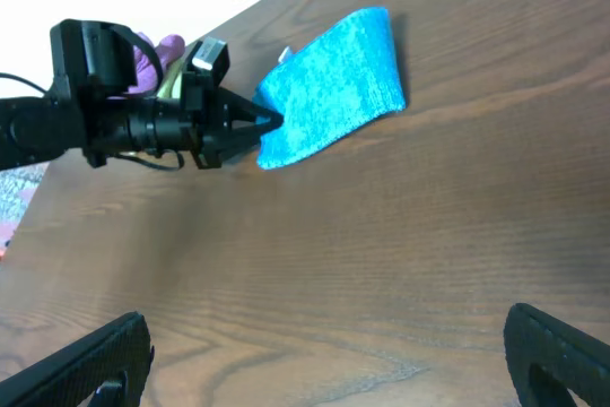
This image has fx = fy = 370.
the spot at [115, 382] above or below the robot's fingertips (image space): below
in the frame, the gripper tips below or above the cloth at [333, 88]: below
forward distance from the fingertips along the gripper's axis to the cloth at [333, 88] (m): 0.30
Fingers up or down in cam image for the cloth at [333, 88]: up
